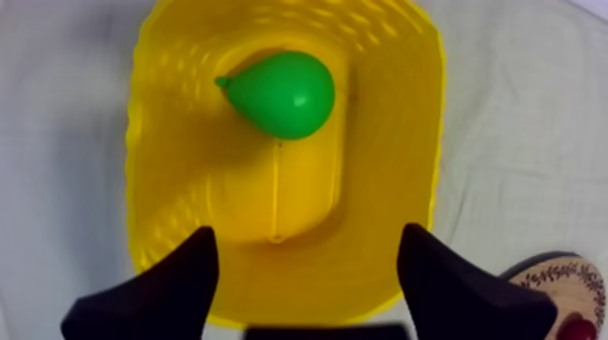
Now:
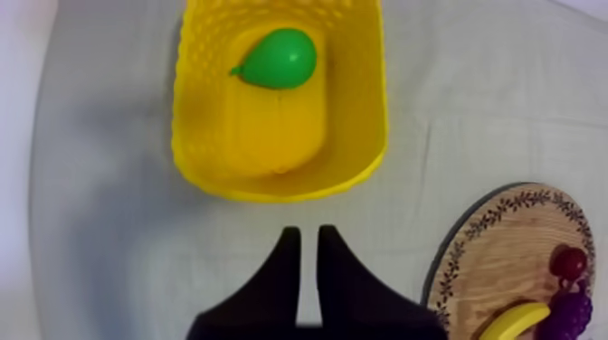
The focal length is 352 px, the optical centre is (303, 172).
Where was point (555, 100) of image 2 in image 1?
[604, 156]
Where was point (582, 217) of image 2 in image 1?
[601, 287]
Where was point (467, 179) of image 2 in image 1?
[495, 250]
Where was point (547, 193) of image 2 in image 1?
[575, 266]
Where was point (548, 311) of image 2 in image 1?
out of view
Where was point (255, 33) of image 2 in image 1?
[251, 47]
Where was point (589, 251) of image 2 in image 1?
[599, 319]
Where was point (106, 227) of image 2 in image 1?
[70, 277]
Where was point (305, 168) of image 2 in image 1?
[307, 238]
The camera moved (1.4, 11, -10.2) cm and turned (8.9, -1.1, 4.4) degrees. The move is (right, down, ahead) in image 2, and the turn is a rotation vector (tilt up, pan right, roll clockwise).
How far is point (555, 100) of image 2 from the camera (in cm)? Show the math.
Same point in image 1: (604, 156)
Lens distortion: too large to triangulate
Estimated depth ≈ 42.5 cm
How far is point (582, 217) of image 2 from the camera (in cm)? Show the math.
Same point in image 1: (601, 287)
Lens distortion: too large to triangulate
Estimated depth ≈ 40.4 cm
